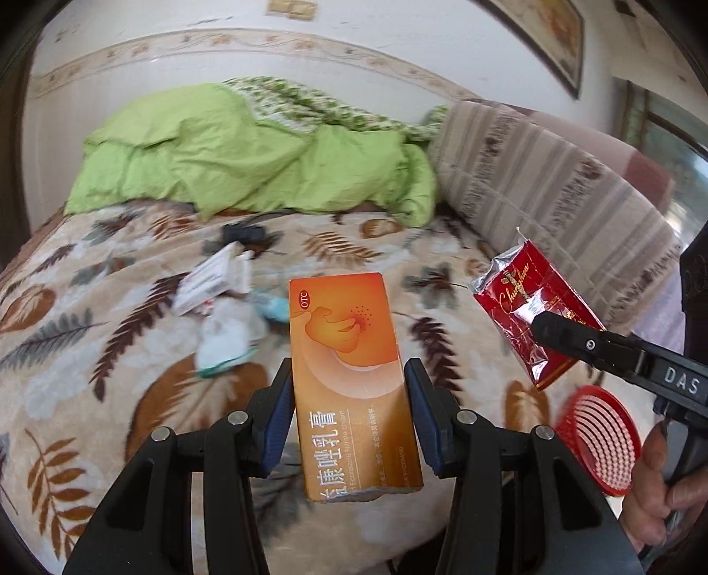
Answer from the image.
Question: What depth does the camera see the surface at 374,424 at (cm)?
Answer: 9.2

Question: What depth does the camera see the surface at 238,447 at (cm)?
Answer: 6.6

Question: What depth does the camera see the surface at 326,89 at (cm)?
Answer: 78.7

